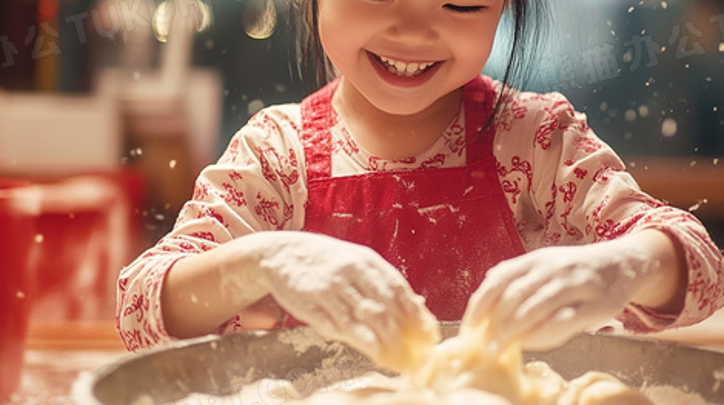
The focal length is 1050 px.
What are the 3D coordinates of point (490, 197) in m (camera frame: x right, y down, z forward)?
(0.14, 0.00, 1.14)

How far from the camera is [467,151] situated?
115cm

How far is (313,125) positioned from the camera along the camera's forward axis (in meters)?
1.17

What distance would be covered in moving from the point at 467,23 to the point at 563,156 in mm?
221

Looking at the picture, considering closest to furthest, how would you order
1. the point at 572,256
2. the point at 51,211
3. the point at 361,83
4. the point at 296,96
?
1. the point at 572,256
2. the point at 361,83
3. the point at 296,96
4. the point at 51,211

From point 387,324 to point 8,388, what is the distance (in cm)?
71

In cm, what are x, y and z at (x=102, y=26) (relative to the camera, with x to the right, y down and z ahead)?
(-77, -52, 314)

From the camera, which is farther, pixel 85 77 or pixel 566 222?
pixel 85 77

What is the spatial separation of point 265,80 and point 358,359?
2.54 ft

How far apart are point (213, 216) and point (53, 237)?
1.12 m

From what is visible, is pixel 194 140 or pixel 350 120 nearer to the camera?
pixel 350 120

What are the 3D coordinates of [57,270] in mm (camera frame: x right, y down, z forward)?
(-585, 129, 2069)

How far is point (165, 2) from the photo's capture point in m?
2.61

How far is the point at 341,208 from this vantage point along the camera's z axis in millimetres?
1140

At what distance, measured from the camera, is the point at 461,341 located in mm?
760

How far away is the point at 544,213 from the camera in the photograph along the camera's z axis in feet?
3.73

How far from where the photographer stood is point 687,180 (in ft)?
11.1

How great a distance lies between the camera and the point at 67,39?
11.1 feet

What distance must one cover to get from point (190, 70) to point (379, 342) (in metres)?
2.43

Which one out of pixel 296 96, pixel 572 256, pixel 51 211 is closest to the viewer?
pixel 572 256

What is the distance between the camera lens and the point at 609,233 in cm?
103

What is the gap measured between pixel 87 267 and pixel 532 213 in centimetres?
120

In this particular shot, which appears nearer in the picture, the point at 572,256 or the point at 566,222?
the point at 572,256
